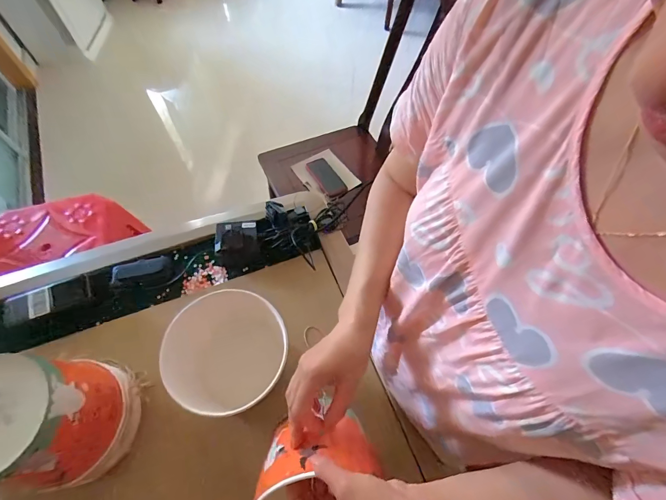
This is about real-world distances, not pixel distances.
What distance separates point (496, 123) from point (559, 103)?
0.044 meters

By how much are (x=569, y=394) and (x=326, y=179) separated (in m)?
1.017

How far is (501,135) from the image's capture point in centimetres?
24.6

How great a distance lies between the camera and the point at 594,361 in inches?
8.47

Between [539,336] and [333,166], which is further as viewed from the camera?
[333,166]

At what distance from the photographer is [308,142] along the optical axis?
1260 millimetres

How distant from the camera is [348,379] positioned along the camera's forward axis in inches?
14.84

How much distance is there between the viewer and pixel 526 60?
226 millimetres

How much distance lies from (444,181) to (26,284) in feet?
2.464

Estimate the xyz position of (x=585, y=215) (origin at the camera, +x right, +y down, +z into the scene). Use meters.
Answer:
(0.151, -0.021, 0.208)

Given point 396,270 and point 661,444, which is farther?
point 396,270

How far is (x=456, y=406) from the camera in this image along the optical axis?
346mm

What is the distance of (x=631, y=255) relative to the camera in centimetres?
19.2

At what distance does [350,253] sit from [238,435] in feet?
1.289

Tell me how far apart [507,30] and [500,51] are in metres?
0.012

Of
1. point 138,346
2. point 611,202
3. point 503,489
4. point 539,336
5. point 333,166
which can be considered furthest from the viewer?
point 333,166

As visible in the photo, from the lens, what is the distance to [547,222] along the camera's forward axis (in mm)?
227

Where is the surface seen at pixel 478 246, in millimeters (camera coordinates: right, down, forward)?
(115, -2, 274)

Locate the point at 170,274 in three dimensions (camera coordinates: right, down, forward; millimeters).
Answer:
(-305, 45, 649)

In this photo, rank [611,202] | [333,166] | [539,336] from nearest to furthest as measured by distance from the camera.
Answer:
[611,202], [539,336], [333,166]

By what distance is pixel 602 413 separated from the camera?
220mm

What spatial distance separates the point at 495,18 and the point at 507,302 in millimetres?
198

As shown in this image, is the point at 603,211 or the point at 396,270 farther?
the point at 396,270
